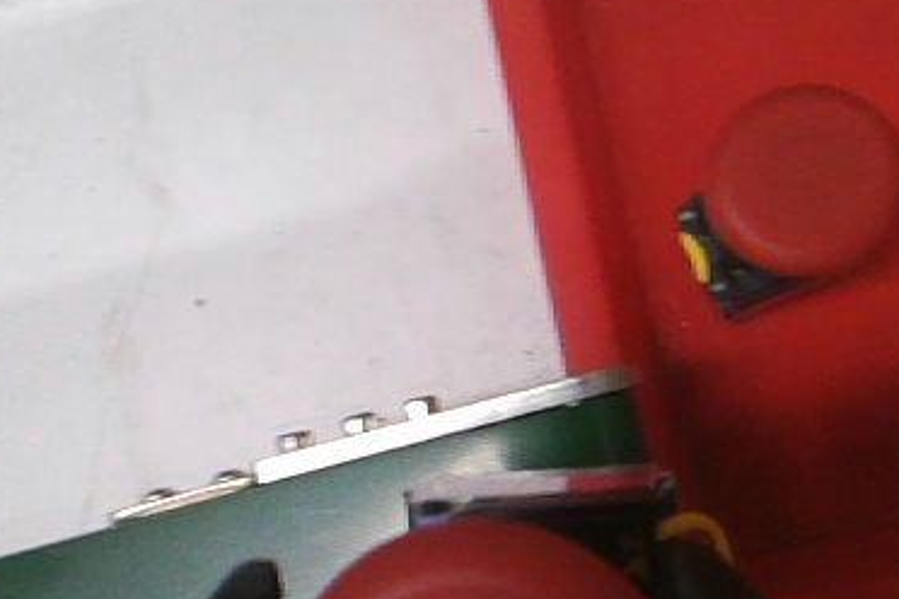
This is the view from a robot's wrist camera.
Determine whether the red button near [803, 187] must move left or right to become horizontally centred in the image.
left
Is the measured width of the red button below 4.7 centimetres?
Yes.
